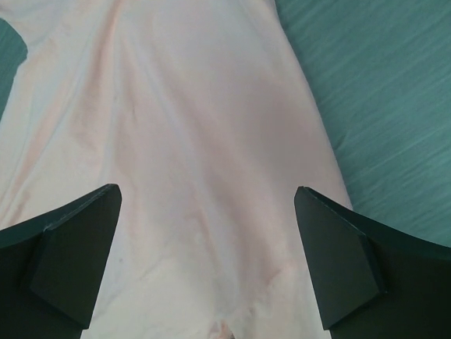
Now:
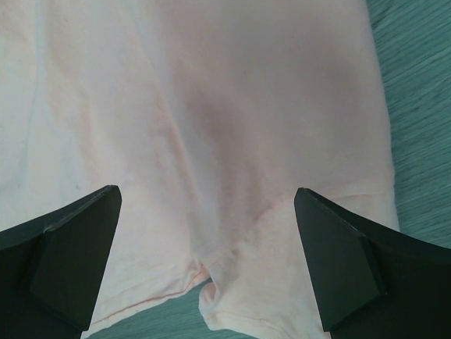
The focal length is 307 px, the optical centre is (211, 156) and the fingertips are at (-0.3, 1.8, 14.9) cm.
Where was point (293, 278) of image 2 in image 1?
[300, 335]
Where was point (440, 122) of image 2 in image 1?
[388, 207]
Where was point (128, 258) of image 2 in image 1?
[157, 325]
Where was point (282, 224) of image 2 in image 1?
[288, 287]
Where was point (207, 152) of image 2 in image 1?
[228, 230]
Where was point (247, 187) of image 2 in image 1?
[259, 256]
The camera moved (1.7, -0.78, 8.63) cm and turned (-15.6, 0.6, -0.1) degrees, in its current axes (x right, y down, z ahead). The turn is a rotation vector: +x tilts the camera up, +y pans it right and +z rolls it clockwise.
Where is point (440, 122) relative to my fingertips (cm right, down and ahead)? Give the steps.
In image 1: (388, 207)
Lens distortion: small
Corrected for the turn = (388, 207) rotated by (15.6, -0.6, 0.1) degrees = (382, 123)
Shift in x = 382 - 440 = -58 px
Pixels from centre = 382 - 211 = 171 px
Depth = (focal length * move right - pixels from centre * move ahead) / shift = (307 * 1.7 - 171 * 8.63) / (-58) = (521.9 - 1475.73) / (-58) = -953.83 / (-58) = 16.4 cm
Right of the camera ≈ 12.4 cm
Down from the camera ≈ -1.9 cm
From the fingertips = (right, down, depth) - fingertips = (12.4, -1.9, 16.4) - (-0.3, 1.8, 14.9) = (12.7, -3.7, 1.5) cm
If I closed now, would that point be between the fingertips? no
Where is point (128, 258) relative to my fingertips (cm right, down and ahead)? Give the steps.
In image 1: (157, 325)
Lens distortion: small
Corrected for the turn = (157, 325) rotated by (15.6, -0.6, 0.1) degrees = (159, 228)
Shift in x = 159 - 128 = 31 px
Pixels from centre = 159 - 211 = -52 px
Depth = (focal length * move right - pixels from centre * move ahead) / shift = (307 * 1.7 - (-52) * 8.63) / 31 = (521.9 - (-448.76)) / 31 = 970.66 / 31 = 31.3 cm
Right of the camera = (x - centre x) * depth / focal length = (128 - 211) * 31.3 / 307 = -8.5 cm
Down from the camera = (y - centre y) * depth / focal length = (258 - 156) * 31.3 / 307 = 10.4 cm
From the fingertips = (right, down, depth) - fingertips = (-8.5, 10.4, 31.3) - (-0.3, 1.8, 14.9) = (-8.2, 8.6, 16.4) cm
If I closed now, would that point be between the fingertips? no
